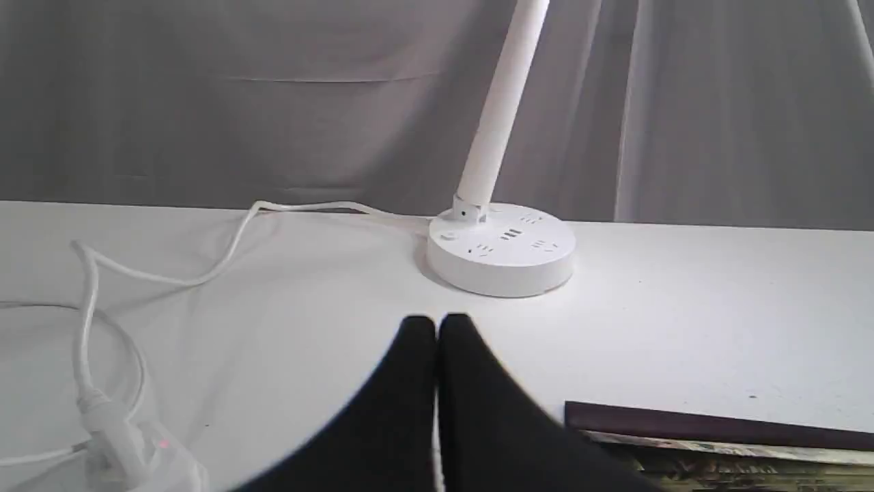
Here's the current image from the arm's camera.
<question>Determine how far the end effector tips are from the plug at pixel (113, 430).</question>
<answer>About 267 millimetres.</answer>
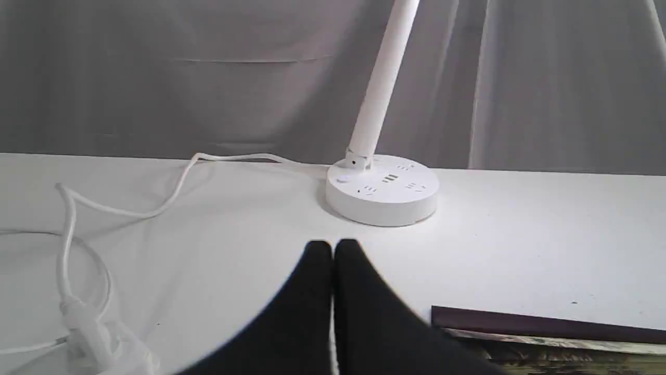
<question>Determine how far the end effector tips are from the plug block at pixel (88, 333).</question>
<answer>About 266 millimetres.</answer>
